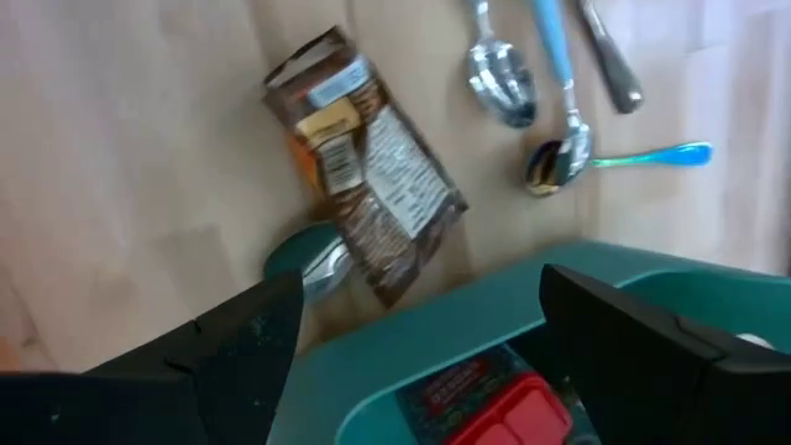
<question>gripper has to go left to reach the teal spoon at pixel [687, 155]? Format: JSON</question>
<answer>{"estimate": false}</answer>
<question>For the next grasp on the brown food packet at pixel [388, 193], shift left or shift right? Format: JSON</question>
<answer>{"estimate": "left"}</answer>
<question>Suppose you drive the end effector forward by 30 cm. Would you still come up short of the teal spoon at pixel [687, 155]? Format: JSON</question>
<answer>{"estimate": false}</answer>
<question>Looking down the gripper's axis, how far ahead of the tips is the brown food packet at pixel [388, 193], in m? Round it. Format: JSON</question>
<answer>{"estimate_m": 0.10}</answer>
